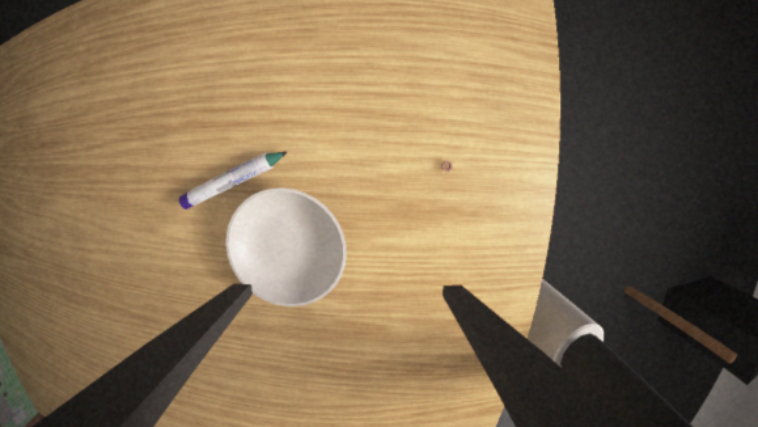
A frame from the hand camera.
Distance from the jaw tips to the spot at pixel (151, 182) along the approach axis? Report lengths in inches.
7.9 inches forward.

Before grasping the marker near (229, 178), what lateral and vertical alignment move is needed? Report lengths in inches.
4.8 inches left and 1.3 inches up to line up with the marker near (229, 178).

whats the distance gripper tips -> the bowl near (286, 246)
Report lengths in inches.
It measures 8.4 inches.

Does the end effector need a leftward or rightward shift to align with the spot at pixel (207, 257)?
It's left for the spot at pixel (207, 257).

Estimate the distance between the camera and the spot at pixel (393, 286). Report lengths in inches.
12.6 inches from the camera.

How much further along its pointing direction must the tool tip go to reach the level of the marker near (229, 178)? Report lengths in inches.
Around 7.2 inches to go.

